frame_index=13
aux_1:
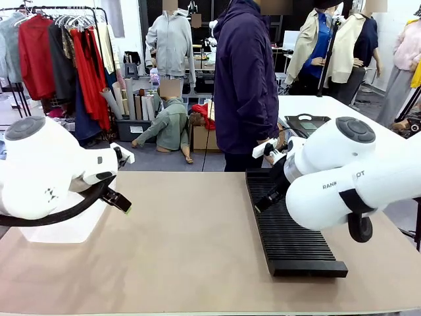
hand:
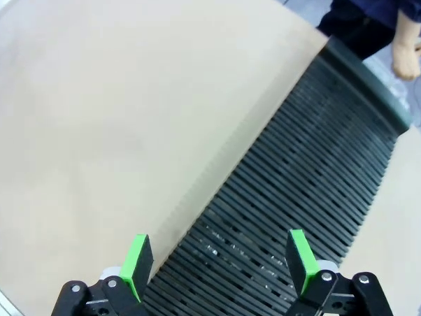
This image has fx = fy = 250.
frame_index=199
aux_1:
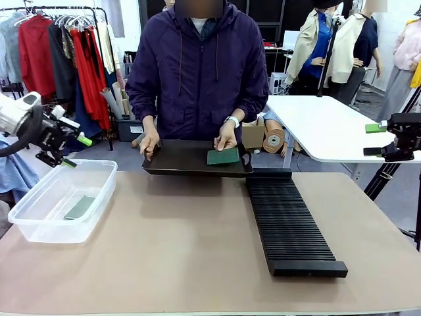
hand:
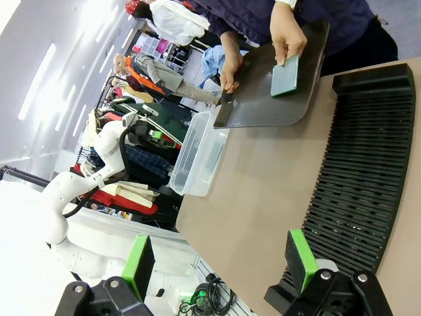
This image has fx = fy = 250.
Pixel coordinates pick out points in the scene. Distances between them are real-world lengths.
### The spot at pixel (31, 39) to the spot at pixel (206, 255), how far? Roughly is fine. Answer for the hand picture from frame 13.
40 centimetres

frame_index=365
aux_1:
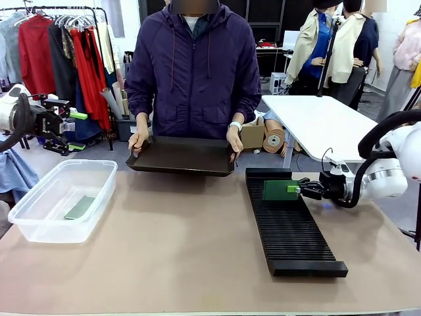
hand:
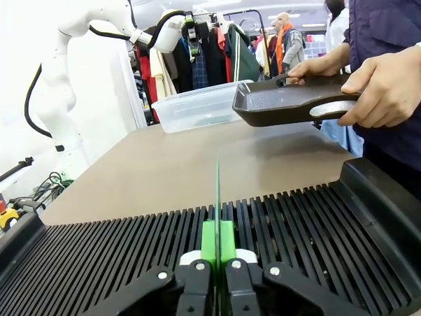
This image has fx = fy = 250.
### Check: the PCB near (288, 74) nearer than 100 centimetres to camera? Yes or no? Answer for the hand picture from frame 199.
Yes

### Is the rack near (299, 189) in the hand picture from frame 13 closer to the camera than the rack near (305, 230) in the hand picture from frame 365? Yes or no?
No

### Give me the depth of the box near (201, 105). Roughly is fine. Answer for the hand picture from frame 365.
73 centimetres

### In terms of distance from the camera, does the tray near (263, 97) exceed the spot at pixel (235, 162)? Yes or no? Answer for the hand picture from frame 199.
No

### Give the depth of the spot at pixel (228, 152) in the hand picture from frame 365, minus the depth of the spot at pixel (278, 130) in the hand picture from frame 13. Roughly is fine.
23 centimetres

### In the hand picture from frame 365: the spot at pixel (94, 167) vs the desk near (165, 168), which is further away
The spot at pixel (94, 167)

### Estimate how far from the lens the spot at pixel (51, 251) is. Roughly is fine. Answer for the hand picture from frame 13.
24 centimetres

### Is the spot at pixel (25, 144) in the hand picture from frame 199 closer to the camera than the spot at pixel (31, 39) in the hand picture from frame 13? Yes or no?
No

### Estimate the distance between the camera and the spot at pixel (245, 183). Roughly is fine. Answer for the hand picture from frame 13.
27 centimetres

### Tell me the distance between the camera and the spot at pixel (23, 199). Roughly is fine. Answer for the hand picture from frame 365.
85 centimetres

